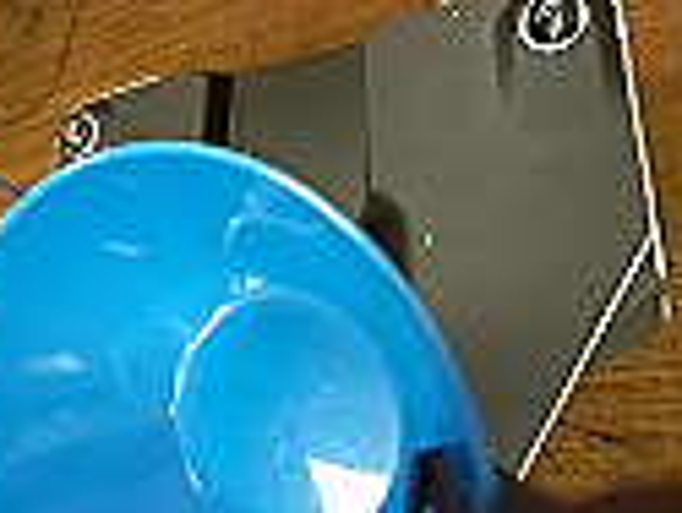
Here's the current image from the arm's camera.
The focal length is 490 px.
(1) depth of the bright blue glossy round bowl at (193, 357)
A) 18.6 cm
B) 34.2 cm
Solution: A) 18.6 cm
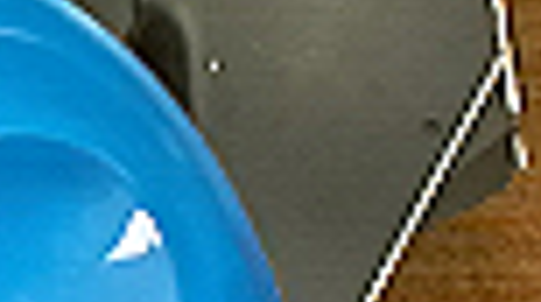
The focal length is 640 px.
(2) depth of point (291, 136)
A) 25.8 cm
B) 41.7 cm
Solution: B) 41.7 cm
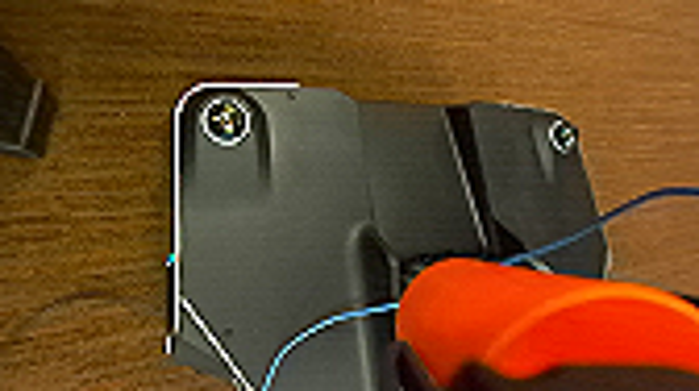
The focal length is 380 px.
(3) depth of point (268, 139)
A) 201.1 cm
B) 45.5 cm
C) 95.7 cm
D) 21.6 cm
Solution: B) 45.5 cm
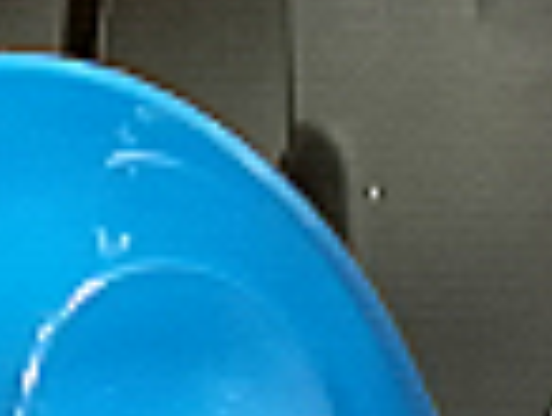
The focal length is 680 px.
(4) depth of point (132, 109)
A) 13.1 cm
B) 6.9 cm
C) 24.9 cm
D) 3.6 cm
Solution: A) 13.1 cm
